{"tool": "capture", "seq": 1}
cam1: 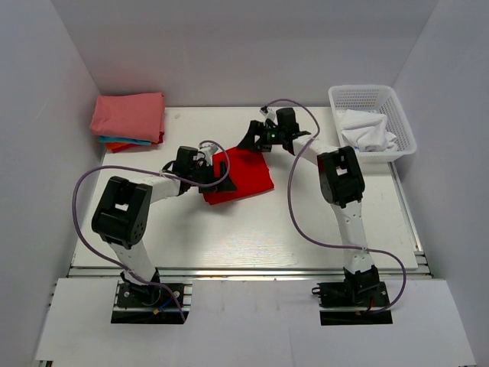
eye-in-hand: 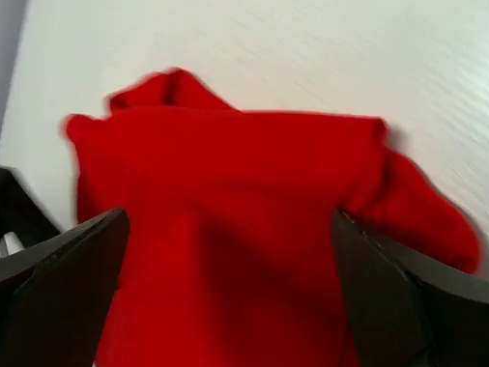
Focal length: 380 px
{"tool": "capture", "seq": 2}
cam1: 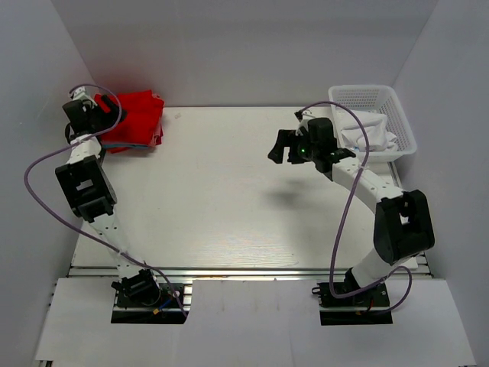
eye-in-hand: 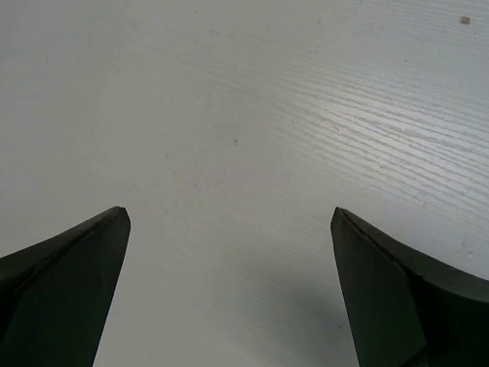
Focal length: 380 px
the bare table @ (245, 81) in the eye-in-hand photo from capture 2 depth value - 12.4 in
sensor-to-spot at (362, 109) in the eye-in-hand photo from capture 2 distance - 10.9 in
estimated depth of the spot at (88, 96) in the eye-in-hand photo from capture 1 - 14.2 in
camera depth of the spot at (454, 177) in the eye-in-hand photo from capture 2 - 9.8 in
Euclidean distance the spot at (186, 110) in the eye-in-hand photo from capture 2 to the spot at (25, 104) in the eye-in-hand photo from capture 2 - 8.6 in
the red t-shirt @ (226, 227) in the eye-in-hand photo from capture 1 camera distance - 7.0 in
